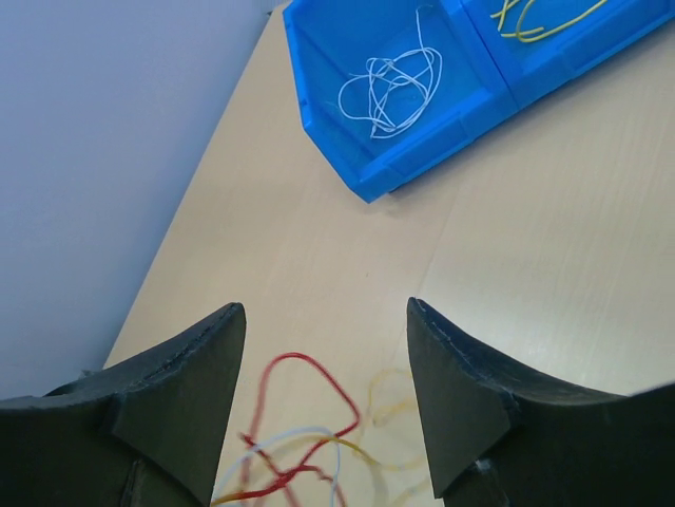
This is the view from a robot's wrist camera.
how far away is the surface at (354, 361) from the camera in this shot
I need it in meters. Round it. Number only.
0.38
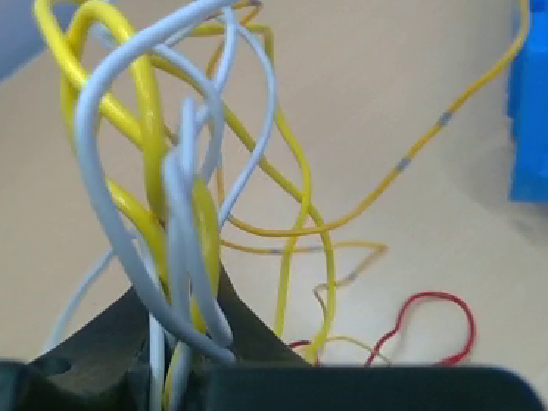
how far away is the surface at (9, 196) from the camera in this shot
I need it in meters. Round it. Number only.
0.48
